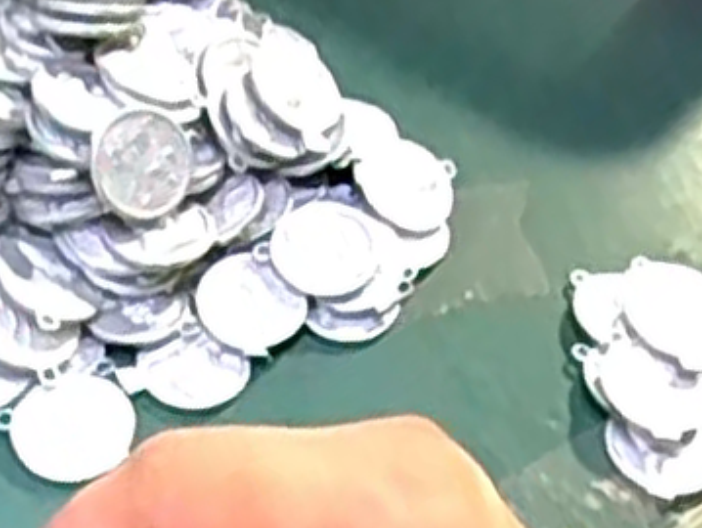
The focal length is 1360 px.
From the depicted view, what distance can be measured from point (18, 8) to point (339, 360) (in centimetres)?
13.4

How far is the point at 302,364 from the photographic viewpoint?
36.0 centimetres

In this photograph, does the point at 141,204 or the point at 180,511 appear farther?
the point at 141,204

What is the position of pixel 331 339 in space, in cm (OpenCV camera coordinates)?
(-0.5, 2.0, 36.6)

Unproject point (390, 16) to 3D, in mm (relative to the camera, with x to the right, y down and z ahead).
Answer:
(13, -82, 453)

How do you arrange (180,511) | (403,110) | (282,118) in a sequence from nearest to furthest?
(180,511)
(282,118)
(403,110)

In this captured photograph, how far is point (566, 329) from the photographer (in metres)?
0.378

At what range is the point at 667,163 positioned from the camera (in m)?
0.429

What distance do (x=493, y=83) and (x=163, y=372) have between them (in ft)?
0.501

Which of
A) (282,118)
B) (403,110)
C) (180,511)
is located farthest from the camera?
(403,110)

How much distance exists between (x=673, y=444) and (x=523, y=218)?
0.086 meters

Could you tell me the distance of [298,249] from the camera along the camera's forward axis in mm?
375

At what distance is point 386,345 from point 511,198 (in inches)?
2.78

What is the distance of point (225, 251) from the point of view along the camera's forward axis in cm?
37.0

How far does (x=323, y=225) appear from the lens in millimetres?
379

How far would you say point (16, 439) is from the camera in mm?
335

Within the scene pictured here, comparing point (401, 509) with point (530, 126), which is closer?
point (401, 509)

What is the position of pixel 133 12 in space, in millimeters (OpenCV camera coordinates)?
(-62, -71, 385)

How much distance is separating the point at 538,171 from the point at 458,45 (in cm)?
5.7

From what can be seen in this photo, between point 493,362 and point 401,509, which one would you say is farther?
point 493,362

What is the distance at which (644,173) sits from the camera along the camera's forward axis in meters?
0.424

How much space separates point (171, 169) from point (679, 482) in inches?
6.11

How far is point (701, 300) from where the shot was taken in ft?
1.262
